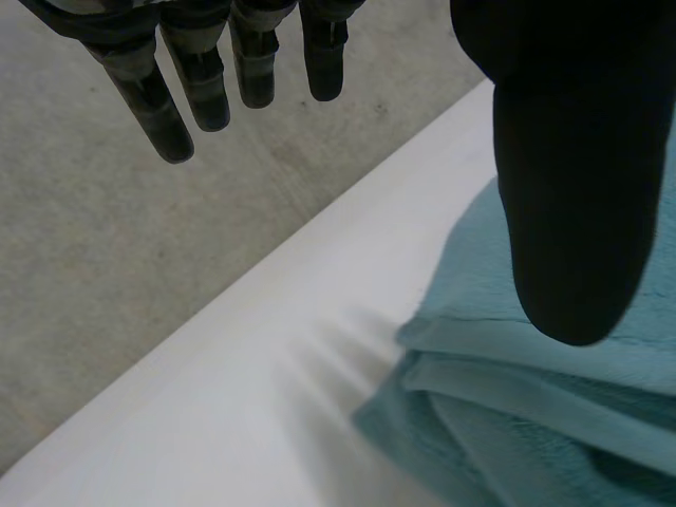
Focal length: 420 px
> Not the pixel distance, the real one: how far is the surface at column 223, row 327 from the surface at column 72, row 244 in centimetres? Roughly is fine.
23 cm.
> I need to know if the surface at column 223, row 327 is closer than 70 cm to the camera. (Y/N)
Y.
> Depth of the surface at column 72, row 244 from the viewer in centimetres? Roughly is fine.
54 cm.
> How far away does the surface at column 87, row 83 sit from the point where this was shot in centimetres? Roughly is fine.
52 cm.
> Is it the case that the surface at column 121, row 312 lies farther from the camera than the surface at column 360, row 323? (Y/N)
Y.
> Which one is less deep in the scene, the surface at column 79, row 268 or the surface at column 397, row 298?
The surface at column 397, row 298.
